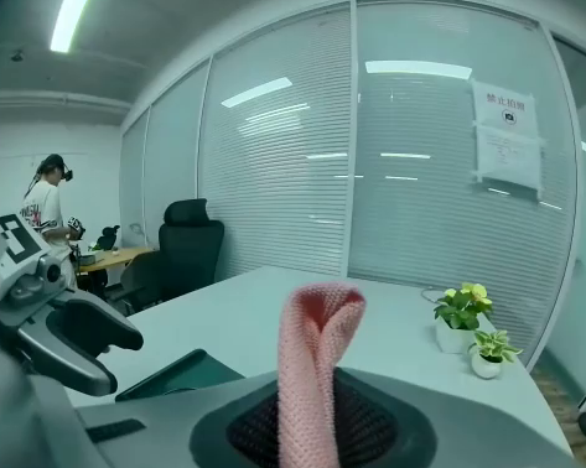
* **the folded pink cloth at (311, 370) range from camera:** 7 centimeters
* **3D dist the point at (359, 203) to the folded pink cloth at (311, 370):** 79 centimeters
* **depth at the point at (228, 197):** 115 centimeters
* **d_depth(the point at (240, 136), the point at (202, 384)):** 90 centimeters
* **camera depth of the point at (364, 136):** 75 centimeters
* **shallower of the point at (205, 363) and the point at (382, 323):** the point at (205, 363)
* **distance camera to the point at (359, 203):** 78 centimeters
